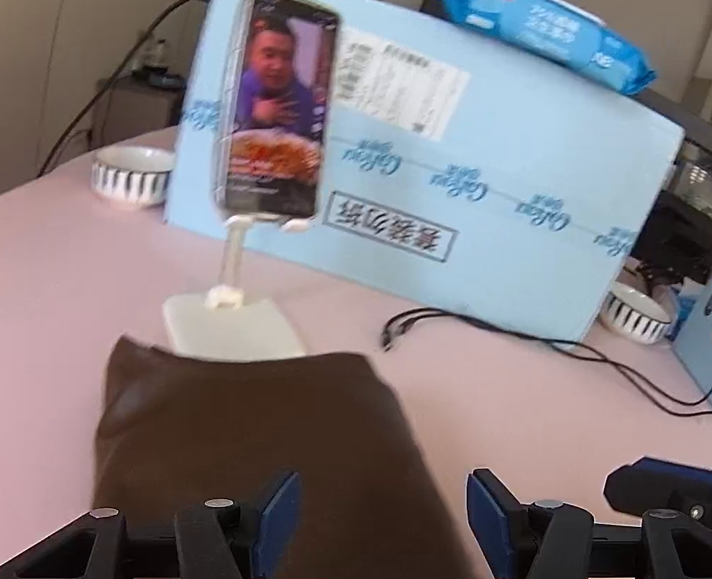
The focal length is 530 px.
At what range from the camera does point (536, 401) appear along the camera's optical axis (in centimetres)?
44.6

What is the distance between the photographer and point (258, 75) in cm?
33.4

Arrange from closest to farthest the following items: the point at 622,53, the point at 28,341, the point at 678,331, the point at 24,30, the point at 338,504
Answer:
1. the point at 338,504
2. the point at 28,341
3. the point at 622,53
4. the point at 678,331
5. the point at 24,30

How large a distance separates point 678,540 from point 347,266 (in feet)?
1.583

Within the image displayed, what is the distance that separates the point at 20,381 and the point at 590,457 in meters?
0.431

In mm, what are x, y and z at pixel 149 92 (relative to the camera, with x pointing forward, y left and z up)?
(2086, 902, 880)

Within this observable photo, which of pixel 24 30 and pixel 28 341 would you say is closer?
pixel 28 341

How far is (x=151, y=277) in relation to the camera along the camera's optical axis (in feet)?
1.460

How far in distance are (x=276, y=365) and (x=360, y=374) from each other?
1.80 inches

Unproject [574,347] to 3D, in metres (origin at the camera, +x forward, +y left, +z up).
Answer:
(0.572, -0.253, -0.063)

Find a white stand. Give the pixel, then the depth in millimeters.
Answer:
(237,318), 414 millimeters

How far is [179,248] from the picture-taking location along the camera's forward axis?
50.9 cm

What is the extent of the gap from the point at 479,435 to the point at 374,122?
299mm

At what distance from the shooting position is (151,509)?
19.3cm

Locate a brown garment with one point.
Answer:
[259,431]

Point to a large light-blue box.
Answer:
[456, 184]

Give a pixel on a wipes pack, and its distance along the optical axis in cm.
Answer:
[548, 32], 39.7 cm

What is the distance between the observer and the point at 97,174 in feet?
1.781

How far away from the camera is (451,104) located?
0.468m

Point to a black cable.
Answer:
(526, 332)

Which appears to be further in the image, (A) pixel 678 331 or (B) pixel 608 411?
(A) pixel 678 331

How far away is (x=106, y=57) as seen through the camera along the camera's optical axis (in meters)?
2.075
